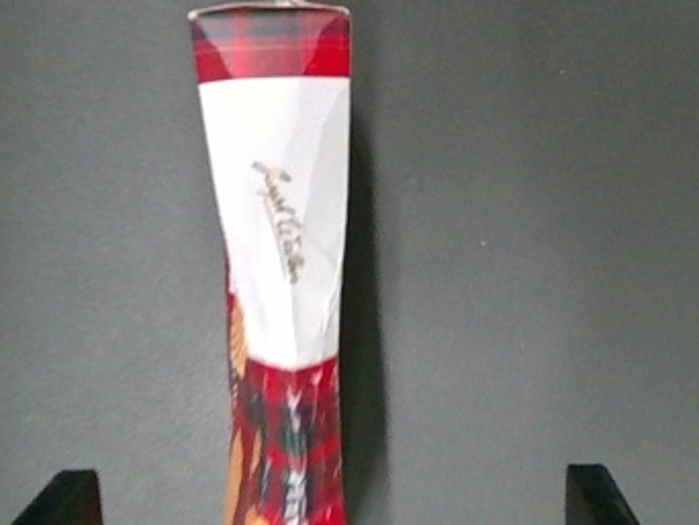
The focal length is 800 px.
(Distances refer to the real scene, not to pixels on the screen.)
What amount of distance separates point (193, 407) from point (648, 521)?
0.638 ft

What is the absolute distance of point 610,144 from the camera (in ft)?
1.007

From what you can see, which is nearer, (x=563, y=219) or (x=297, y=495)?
(x=297, y=495)

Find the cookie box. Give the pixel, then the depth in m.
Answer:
[278, 393], 0.204 m

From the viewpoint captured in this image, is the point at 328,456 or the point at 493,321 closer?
the point at 328,456

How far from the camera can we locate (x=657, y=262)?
12.41 inches

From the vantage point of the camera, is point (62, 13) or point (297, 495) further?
point (62, 13)

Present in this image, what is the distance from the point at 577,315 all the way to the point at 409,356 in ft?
0.228

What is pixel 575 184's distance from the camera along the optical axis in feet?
1.013

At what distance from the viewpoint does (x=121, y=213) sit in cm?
30.3

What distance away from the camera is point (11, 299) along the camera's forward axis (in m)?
0.306

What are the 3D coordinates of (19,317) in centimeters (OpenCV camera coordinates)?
(-12.5, 2.1, 30.8)

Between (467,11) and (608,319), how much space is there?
135 millimetres

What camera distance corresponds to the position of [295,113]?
0.650 feet

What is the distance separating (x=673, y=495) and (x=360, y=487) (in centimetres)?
13.1

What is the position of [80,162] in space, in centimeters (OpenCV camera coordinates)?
(-10.0, -3.8, 30.0)

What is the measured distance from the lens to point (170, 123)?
0.299 m

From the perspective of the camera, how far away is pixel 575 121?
12.01 inches
